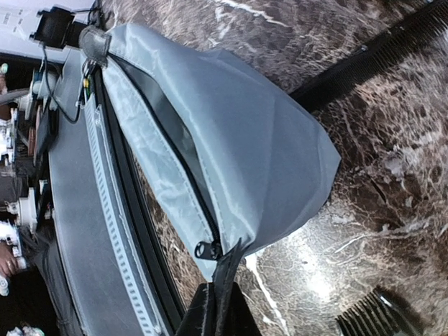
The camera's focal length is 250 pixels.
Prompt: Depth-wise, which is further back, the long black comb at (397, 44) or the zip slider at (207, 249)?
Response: the long black comb

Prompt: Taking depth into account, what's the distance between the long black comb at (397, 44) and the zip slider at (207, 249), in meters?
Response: approximately 0.171 meters

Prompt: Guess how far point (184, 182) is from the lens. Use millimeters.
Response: approximately 119 millimeters

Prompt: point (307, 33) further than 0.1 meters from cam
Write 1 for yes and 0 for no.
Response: 1

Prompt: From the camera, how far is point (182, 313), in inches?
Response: approximately 9.8 inches

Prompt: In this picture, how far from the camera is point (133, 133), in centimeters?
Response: approximately 15.3 centimeters

